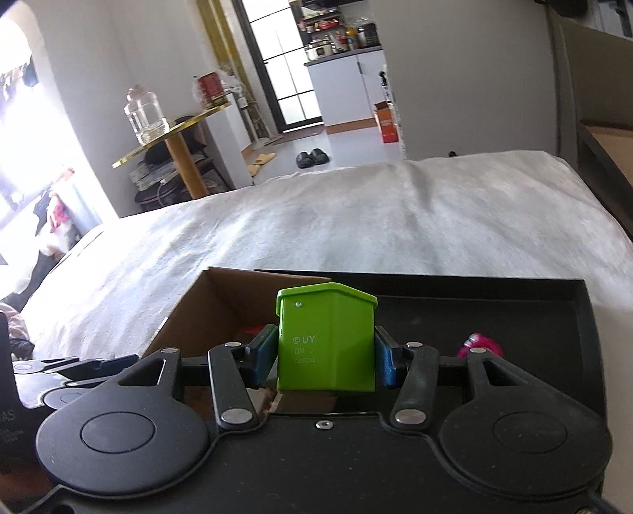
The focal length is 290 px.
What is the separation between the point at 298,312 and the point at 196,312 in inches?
8.14

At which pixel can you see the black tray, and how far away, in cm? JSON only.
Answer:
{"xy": [514, 316], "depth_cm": 25.3}

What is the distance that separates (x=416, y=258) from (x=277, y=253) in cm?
22.8

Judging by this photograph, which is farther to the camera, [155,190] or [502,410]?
[155,190]

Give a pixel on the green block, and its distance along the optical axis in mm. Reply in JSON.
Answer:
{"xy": [326, 340], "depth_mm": 111}

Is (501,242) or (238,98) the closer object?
(501,242)

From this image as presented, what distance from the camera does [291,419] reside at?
0.058 meters

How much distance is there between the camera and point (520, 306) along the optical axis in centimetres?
25.9

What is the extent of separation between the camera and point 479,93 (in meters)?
1.131

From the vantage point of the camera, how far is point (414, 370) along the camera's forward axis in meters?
0.077

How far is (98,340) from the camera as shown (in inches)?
16.68

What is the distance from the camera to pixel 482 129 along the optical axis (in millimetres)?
1244

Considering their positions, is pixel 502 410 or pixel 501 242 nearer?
pixel 502 410

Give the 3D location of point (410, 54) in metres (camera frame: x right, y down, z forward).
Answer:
(0.407, -0.981, 1.103)

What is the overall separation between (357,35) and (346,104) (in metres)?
0.741

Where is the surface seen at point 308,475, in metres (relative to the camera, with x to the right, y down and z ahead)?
(-0.003, 0.038, 0.041)

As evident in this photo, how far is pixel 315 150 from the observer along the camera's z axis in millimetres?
2046

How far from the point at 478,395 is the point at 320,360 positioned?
6.3 centimetres

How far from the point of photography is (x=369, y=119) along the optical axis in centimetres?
245.6
